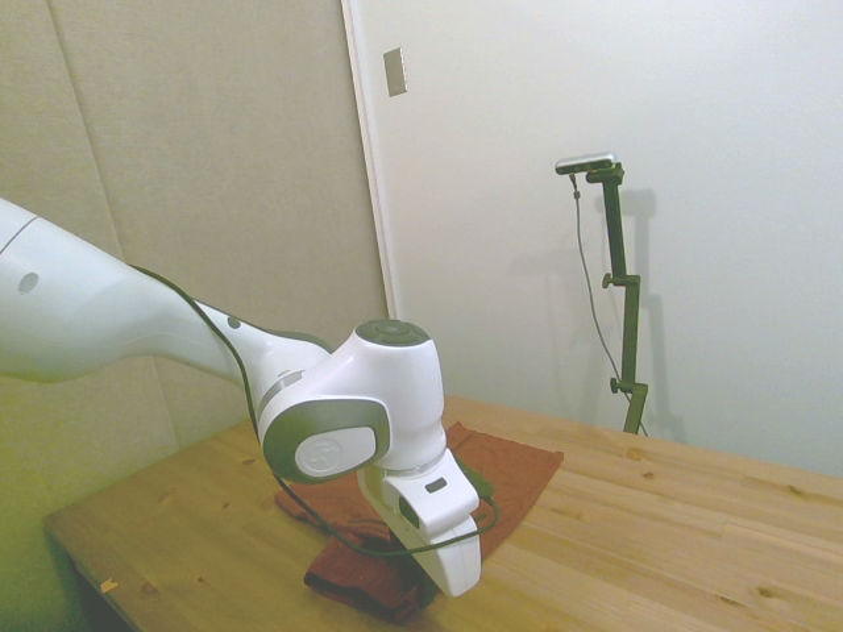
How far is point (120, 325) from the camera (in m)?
0.380
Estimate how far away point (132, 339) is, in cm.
40.8
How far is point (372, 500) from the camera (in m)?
0.617
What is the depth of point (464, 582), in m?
0.490
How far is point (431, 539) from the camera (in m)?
0.478
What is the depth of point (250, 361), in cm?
52.7
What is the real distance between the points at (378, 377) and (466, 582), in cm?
21.6
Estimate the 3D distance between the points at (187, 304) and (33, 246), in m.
0.148
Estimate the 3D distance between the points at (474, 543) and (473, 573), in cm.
3.1
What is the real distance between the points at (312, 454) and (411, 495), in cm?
10.7
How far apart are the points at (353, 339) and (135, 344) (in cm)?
17.8
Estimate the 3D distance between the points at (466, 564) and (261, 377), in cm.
26.5
